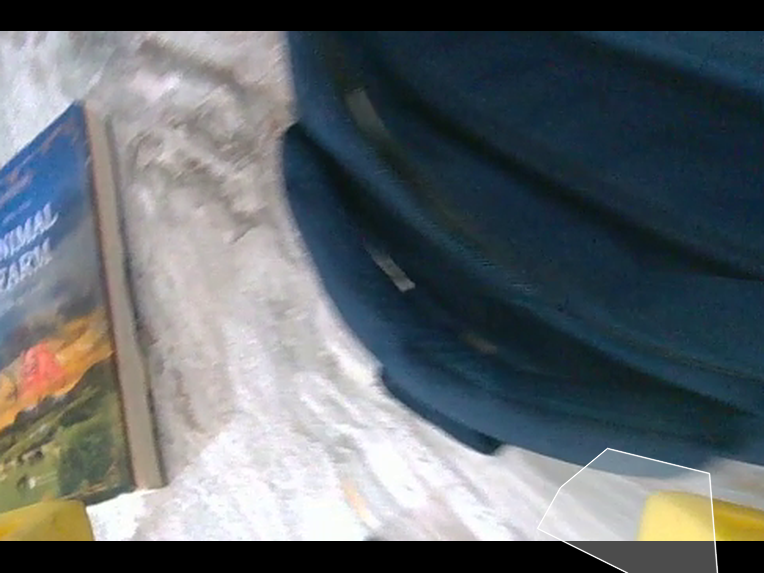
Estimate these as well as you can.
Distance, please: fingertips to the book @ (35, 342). ~29.5 centimetres
